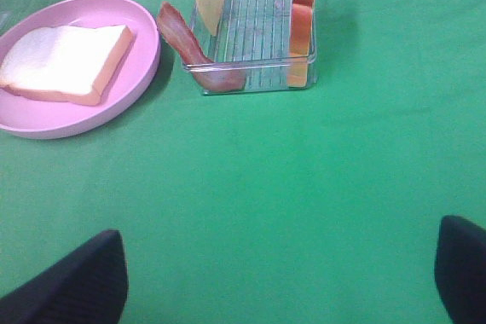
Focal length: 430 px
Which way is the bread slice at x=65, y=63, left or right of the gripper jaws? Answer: Left.
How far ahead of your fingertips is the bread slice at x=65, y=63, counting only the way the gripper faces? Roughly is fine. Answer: 14 inches.
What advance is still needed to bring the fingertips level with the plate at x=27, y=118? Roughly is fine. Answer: 13 inches.
